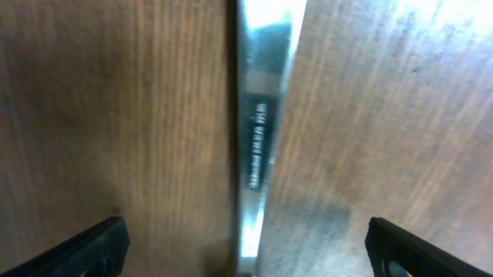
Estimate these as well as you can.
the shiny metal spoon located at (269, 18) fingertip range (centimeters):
7.4
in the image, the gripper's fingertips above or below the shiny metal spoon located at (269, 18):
below
